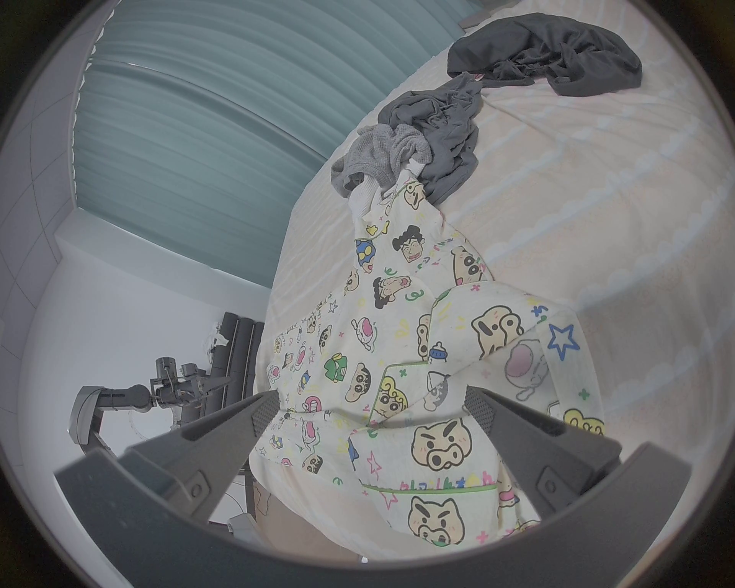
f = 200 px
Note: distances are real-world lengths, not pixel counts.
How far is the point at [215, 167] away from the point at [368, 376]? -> 175.7 centimetres
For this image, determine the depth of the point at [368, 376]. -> 24.6 centimetres
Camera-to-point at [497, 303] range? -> 13.9 centimetres
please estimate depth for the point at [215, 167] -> 108.9 centimetres
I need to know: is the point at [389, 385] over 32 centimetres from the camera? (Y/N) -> N
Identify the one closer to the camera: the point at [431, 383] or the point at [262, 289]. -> the point at [431, 383]
